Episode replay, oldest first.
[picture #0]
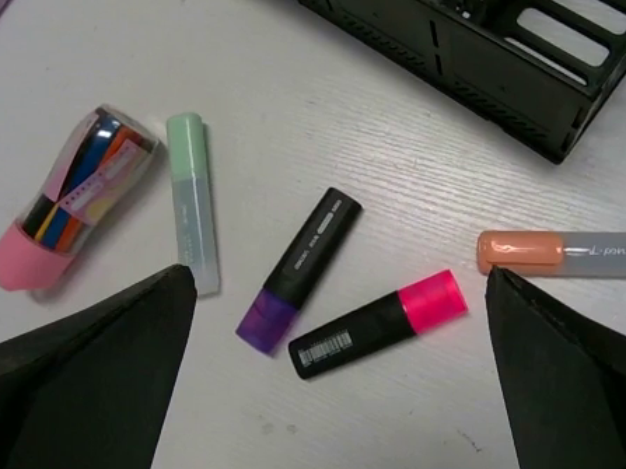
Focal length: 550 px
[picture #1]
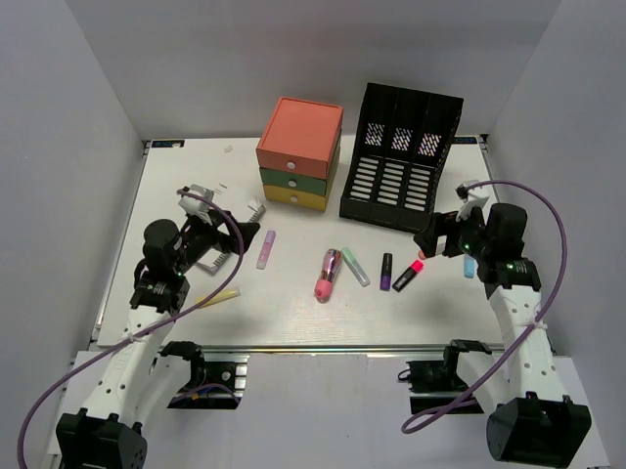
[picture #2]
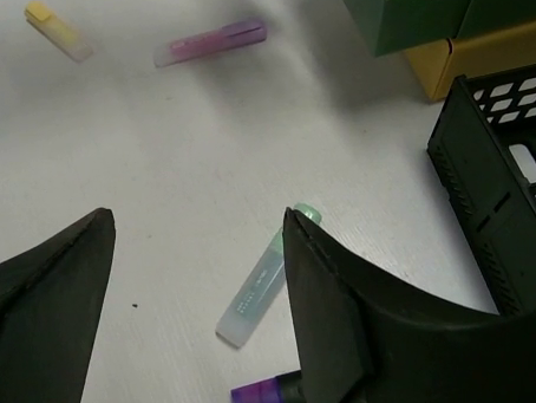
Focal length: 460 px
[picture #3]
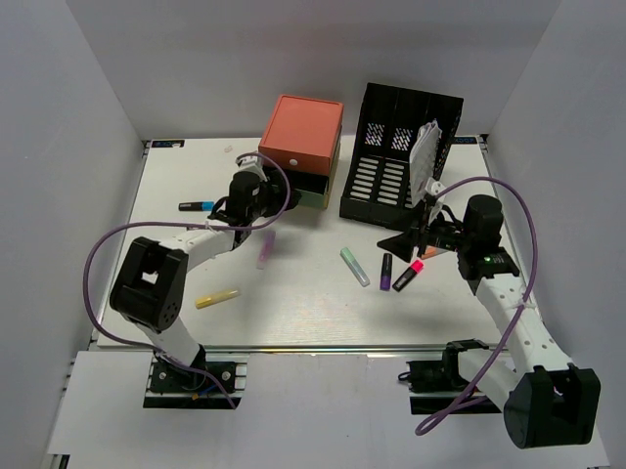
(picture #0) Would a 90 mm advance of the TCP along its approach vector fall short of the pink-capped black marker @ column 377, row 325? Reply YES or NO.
NO
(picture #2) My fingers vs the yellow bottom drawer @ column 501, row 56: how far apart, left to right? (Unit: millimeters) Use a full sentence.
The left/right displacement of the yellow bottom drawer @ column 501, row 56 relative to the tool tip is 228 mm right.
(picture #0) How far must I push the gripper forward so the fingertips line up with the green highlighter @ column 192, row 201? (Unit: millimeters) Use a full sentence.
Along the tool axis, the green highlighter @ column 192, row 201 sits beyond the tool tip by 144 mm.
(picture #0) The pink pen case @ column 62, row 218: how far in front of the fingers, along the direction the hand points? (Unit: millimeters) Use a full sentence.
Depth-wise, along the approach, the pink pen case @ column 62, row 218 lies in front of the fingers by 131 mm.
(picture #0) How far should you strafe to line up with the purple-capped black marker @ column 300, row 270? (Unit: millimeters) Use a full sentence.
With respect to the gripper tips, the lateral displacement of the purple-capped black marker @ column 300, row 270 is 31 mm left.
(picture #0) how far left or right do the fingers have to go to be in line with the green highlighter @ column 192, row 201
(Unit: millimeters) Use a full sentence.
The lateral shift required before the jaws line up with the green highlighter @ column 192, row 201 is 102 mm left.
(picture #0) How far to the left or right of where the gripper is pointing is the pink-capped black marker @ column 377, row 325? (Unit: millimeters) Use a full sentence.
The arm's lateral step to align the jaws with the pink-capped black marker @ column 377, row 325 is 14 mm right.
